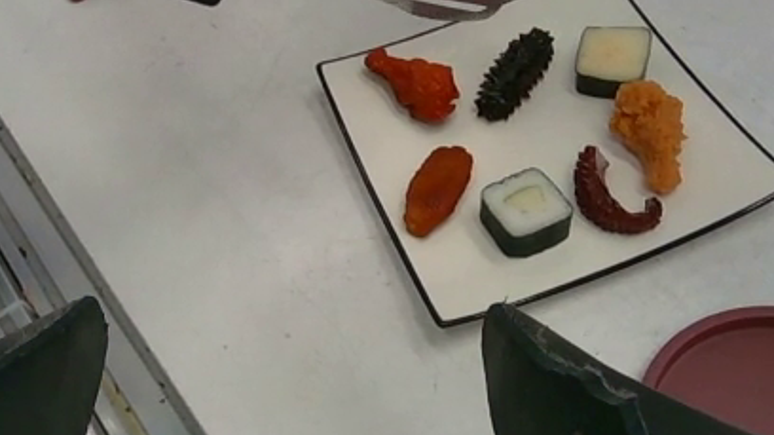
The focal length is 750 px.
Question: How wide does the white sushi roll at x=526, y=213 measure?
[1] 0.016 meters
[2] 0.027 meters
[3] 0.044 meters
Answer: [3]

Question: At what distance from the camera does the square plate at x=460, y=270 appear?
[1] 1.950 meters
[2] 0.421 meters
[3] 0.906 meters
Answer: [2]

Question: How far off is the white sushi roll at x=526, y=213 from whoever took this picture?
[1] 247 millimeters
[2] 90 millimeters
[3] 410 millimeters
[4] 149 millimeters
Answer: [3]

